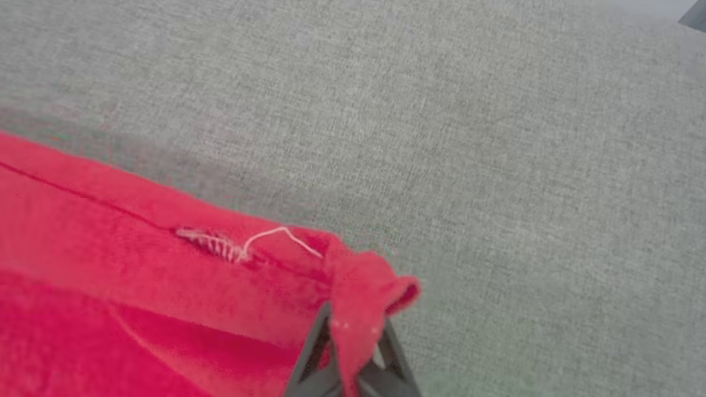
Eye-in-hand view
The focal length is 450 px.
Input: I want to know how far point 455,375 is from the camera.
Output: I'd say 15.8 centimetres.
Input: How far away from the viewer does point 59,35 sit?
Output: Approximately 20.3 centimetres.
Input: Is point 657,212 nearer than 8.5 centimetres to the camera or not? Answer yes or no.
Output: no
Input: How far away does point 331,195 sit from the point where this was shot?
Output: Roughly 18.0 centimetres.
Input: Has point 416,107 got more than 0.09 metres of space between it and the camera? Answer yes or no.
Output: yes
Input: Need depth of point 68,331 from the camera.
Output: Somewhere near 15.2 centimetres.
